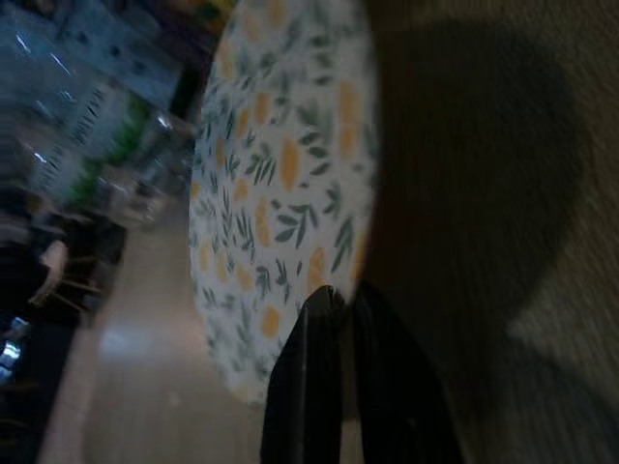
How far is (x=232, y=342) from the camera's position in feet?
0.569

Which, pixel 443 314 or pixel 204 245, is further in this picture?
pixel 204 245

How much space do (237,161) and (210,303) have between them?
2.97 inches

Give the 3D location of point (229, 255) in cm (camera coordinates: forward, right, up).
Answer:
(18.8, -3.9, -1.4)

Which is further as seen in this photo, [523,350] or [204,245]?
[204,245]

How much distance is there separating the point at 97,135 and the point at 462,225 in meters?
0.241

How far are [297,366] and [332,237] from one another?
41 millimetres

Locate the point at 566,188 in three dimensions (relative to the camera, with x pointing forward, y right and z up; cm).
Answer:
(9.6, 6.3, 0.9)

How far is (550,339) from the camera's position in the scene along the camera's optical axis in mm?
87

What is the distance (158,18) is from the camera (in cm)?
29.5

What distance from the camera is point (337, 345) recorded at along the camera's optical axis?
0.083 metres

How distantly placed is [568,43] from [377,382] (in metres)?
0.107

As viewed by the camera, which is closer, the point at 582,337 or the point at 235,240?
the point at 582,337

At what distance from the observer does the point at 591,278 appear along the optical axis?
0.085 meters

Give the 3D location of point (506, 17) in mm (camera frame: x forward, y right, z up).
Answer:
(131, 66, 70)

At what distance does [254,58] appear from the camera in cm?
17.8

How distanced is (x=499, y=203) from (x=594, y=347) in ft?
0.137

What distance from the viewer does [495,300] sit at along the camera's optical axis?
0.324 ft

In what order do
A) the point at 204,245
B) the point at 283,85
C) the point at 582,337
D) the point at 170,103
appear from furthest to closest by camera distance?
1. the point at 170,103
2. the point at 204,245
3. the point at 283,85
4. the point at 582,337

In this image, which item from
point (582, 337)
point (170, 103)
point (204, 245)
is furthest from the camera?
point (170, 103)

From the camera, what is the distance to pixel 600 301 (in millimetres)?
82

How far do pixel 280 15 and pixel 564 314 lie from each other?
0.139 metres

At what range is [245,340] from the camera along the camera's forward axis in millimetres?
161
